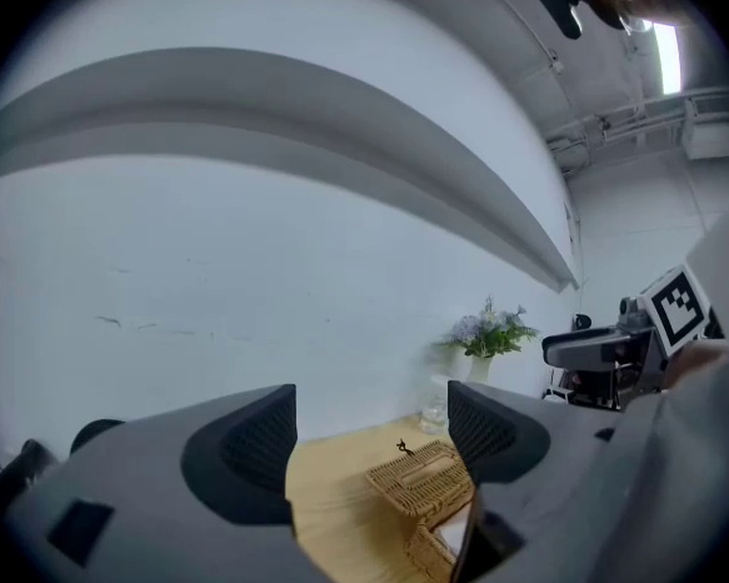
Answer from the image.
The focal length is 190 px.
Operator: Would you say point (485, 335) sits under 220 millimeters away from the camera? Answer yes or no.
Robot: No.
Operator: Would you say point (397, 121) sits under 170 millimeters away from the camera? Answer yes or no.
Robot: No.
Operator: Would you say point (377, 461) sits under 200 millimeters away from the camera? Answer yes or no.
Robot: No.
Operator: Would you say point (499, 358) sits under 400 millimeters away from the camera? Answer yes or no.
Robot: No.
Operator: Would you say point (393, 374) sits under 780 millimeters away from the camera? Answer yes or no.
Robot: Yes.
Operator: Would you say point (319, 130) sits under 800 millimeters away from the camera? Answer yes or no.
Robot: Yes.
